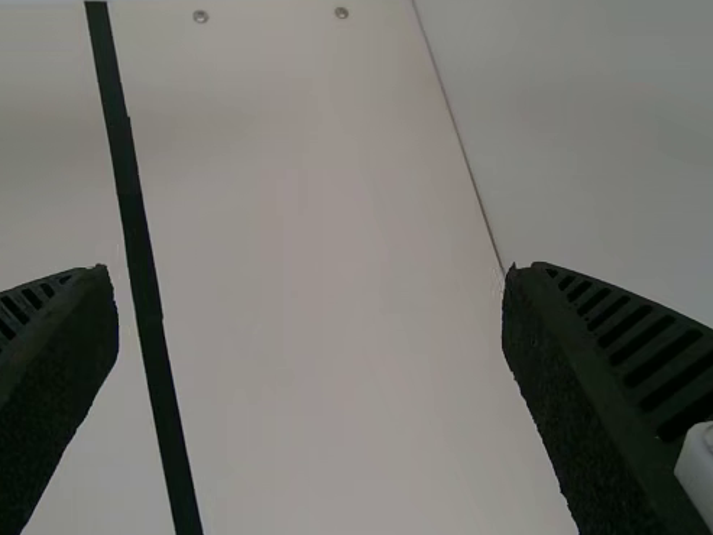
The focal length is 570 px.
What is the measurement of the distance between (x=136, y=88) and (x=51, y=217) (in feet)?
0.437

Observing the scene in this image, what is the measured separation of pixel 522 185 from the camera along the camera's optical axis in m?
0.492

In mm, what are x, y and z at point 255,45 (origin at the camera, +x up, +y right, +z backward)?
(209, -95, -525)

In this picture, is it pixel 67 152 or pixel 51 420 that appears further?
pixel 67 152

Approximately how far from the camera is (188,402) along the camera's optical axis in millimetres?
422

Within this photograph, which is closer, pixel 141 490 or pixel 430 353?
pixel 141 490

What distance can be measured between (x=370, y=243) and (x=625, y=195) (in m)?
0.207

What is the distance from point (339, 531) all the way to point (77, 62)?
0.434 meters

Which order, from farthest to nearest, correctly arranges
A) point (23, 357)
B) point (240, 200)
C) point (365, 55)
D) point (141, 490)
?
point (365, 55)
point (240, 200)
point (141, 490)
point (23, 357)

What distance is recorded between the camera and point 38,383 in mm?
84

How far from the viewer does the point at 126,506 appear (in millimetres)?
392

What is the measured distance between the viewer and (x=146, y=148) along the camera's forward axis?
0.467m

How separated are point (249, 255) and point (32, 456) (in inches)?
15.30

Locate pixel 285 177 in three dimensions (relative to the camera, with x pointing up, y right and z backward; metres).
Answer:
(0.080, -0.062, -0.497)

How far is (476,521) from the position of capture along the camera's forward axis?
0.460m

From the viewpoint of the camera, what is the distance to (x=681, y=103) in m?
0.344

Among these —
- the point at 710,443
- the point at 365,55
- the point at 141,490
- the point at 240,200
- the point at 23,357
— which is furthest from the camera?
the point at 365,55

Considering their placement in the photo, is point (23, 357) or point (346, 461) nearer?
point (23, 357)

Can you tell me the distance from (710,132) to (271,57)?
36.9 cm

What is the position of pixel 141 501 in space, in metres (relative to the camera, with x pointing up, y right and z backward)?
(-0.161, -0.149, -0.395)

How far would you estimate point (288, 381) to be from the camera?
44.8 cm

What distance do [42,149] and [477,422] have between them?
41.8cm

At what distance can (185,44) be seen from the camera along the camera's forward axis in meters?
0.504
